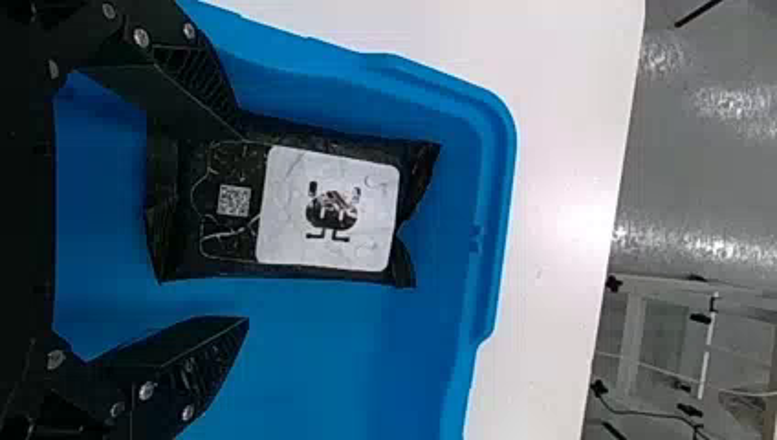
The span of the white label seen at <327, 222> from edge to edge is 6.7 cm.
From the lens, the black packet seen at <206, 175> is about 18.0 cm away.
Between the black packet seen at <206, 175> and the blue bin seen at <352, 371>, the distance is 14.6 cm.
